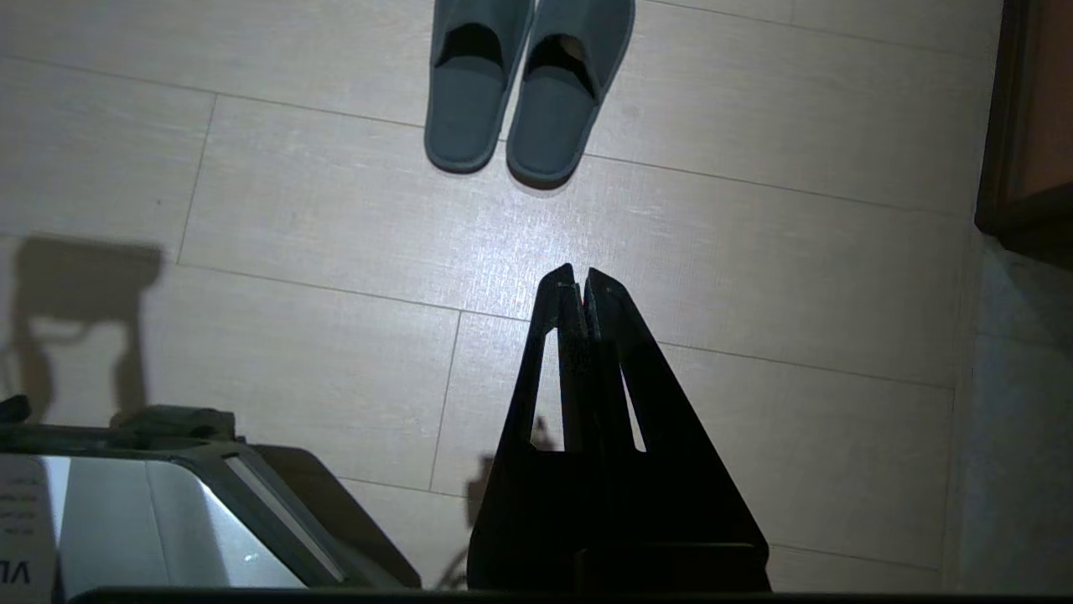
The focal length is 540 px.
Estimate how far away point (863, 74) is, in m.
0.630
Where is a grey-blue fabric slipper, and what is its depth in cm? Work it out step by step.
Location: (479, 26)
Edges: (430, 81), (510, 87)
Size in pixels = √((510 − 430)² + (87 − 81)²) = 80 px
True size ≈ 9.0 cm
Depth = focal length × true size / size in pixels = 540 × 9.0 / 80 = 60.8 cm
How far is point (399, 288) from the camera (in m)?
0.596
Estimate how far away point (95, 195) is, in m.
0.590
